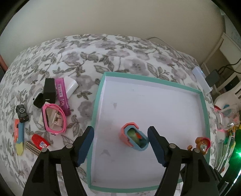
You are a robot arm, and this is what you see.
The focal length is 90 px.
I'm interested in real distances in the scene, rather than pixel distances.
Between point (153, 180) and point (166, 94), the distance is 8 inches.
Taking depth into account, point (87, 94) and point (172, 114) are 8 inches apart.
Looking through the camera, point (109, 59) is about 10 inches away.
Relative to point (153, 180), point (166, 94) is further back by 3 inches.
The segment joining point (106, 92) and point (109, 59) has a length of 4 inches.
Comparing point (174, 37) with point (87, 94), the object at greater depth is point (174, 37).
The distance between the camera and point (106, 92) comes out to 8 inches.
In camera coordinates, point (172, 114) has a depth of 8 inches.
